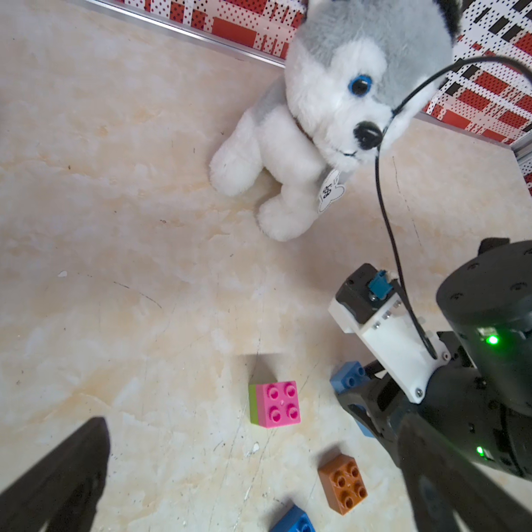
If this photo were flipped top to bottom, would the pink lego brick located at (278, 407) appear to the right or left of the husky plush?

left

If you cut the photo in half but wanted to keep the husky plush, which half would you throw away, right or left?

left

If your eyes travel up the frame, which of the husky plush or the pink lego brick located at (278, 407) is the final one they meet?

the husky plush

